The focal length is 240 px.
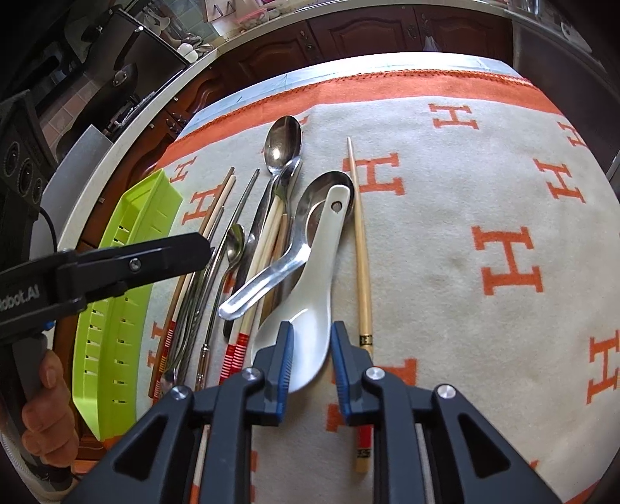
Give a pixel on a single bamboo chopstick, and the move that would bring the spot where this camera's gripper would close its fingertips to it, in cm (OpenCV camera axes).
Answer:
(361, 271), offset (2.8, -3.4, 0.5)

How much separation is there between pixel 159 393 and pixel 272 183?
0.675 feet

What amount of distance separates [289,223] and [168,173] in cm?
27.9

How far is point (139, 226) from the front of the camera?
191 mm

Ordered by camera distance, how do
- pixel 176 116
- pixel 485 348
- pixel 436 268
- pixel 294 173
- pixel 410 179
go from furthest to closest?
pixel 176 116
pixel 294 173
pixel 410 179
pixel 436 268
pixel 485 348

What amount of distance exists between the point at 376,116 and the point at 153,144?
21.80 inches

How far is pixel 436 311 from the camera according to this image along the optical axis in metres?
0.11

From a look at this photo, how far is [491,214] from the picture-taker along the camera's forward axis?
0.12 meters

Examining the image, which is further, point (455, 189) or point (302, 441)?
point (455, 189)

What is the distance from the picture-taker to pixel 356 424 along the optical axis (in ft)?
0.22

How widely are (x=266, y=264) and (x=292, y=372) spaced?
76 millimetres

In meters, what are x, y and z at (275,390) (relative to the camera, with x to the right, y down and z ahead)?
(-0.013, 0.044, 0.076)

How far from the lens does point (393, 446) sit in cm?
4.7

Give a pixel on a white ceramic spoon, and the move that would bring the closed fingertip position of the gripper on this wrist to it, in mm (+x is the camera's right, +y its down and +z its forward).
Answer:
[310,311], offset (-2, -12, -1)

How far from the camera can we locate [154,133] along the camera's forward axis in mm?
438

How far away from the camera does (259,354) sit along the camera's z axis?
0.323 ft

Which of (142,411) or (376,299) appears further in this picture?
(142,411)

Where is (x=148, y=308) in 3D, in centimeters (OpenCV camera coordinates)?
(-16.6, 4.2, 19.9)

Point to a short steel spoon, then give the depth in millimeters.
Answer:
[307,218], 159 millimeters

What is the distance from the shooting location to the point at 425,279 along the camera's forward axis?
4.82 inches
